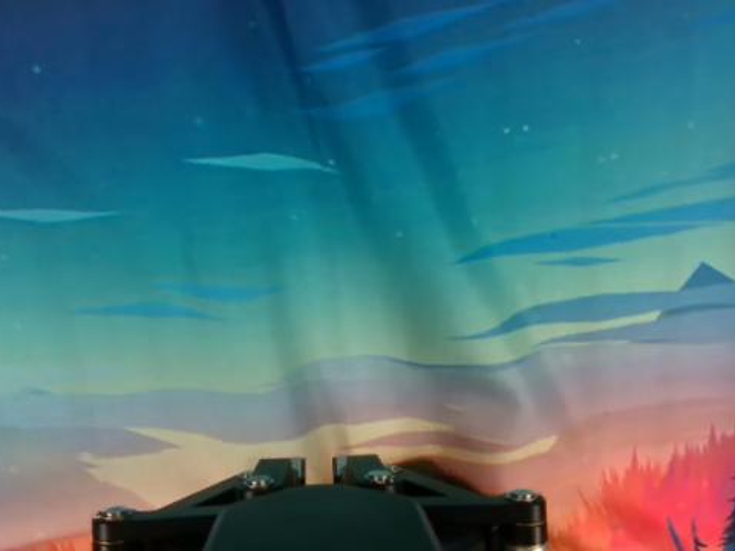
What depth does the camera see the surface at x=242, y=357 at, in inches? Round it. Somewhere near 12 inches.
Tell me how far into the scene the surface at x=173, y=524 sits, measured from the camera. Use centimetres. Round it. The camera is 12 centimetres from the surface at x=173, y=524.
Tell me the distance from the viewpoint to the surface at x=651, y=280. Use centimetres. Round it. The depth is 33 centimetres.
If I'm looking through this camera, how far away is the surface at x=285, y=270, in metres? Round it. The camera is 0.30 metres from the surface at x=285, y=270.
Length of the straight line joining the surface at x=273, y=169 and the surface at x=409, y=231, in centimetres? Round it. They're about 7 centimetres apart.
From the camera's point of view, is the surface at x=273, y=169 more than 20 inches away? No
